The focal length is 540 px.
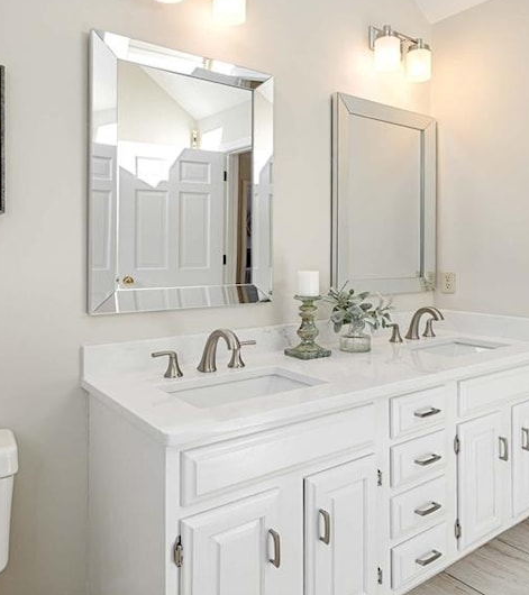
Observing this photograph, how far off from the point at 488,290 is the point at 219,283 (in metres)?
1.30

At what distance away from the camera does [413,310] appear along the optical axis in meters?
2.57

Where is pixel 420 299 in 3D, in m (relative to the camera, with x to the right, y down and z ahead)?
(0.76, 0.01, 2.61)

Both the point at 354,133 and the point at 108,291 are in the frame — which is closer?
the point at 108,291

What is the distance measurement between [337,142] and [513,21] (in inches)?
37.8

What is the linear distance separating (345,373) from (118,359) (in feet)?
2.34

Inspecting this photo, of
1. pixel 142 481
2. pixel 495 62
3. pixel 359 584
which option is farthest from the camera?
pixel 495 62

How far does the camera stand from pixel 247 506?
1.32 metres

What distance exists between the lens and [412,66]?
237cm

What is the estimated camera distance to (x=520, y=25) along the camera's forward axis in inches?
88.2

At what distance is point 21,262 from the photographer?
1.53m

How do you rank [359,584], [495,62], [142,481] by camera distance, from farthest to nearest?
[495,62] > [359,584] > [142,481]

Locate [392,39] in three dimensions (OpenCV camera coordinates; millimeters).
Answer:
(552, -1112, 2255)

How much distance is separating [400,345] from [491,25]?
1498 millimetres

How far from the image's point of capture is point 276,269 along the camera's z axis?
2.07 m

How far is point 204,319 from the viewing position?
190cm

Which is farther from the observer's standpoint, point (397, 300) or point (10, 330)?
point (397, 300)

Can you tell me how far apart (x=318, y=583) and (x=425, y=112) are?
212cm

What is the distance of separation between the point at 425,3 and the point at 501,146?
2.61ft

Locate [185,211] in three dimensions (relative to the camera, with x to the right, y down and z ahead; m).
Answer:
(-0.26, -0.29, 1.80)

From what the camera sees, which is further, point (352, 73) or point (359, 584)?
point (352, 73)

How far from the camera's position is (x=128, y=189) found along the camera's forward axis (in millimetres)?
1674

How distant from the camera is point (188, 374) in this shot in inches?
66.4
